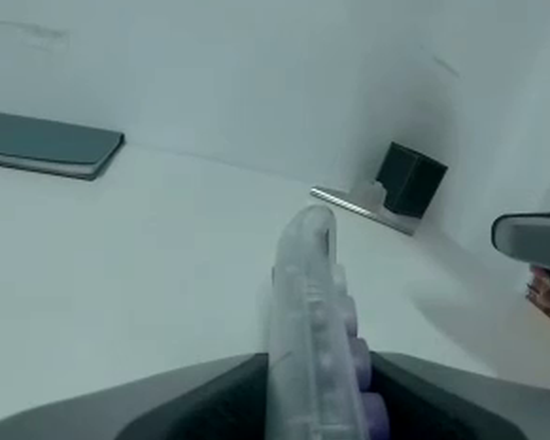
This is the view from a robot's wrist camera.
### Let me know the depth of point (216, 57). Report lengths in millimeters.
Estimated at 397 millimeters.

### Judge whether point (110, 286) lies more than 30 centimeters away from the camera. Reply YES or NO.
NO

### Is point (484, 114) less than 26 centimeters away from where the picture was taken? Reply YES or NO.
NO

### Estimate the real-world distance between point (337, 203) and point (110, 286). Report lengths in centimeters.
They're about 36.4 centimeters apart.

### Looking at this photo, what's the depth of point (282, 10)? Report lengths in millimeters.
It's 383 millimeters away.

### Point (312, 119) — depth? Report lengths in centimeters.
I'd say 48.3 centimeters.

